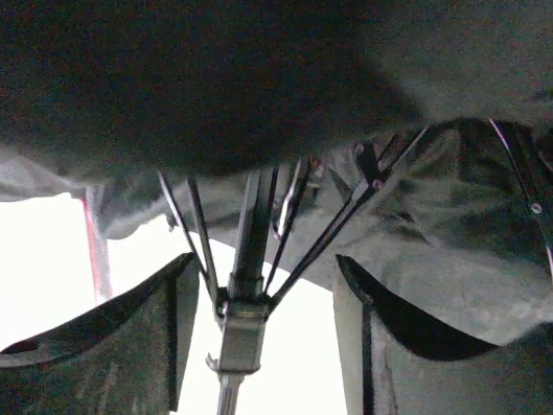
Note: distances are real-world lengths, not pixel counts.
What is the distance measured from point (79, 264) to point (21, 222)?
0.084 m

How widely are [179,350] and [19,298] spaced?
45.2 centimetres

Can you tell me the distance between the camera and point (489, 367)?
0.041m

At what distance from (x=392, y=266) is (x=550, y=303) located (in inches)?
2.89

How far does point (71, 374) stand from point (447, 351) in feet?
0.177

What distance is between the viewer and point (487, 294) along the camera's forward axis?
0.642 ft

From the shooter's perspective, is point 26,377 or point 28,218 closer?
point 26,377

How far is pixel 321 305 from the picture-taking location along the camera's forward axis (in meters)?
0.268

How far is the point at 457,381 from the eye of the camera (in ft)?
0.147

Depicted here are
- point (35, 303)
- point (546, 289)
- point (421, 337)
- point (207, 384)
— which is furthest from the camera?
point (35, 303)

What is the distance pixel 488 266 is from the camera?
195 millimetres

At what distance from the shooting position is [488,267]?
0.639 ft

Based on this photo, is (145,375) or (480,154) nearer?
(145,375)

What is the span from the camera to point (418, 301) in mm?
221

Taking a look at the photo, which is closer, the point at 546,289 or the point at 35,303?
the point at 546,289

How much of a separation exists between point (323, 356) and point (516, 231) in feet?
0.439

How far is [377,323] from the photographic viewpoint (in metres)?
0.086

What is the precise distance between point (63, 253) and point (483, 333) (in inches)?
17.37

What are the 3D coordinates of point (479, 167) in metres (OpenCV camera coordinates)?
(0.087, -0.017, 0.193)

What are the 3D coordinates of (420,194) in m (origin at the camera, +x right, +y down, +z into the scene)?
(0.068, -0.006, 0.211)

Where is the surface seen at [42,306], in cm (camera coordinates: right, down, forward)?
(-25.1, 10.7, 48.7)

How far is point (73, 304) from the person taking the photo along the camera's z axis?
486mm

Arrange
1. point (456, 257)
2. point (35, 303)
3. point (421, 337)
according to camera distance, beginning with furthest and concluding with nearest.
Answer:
1. point (35, 303)
2. point (456, 257)
3. point (421, 337)
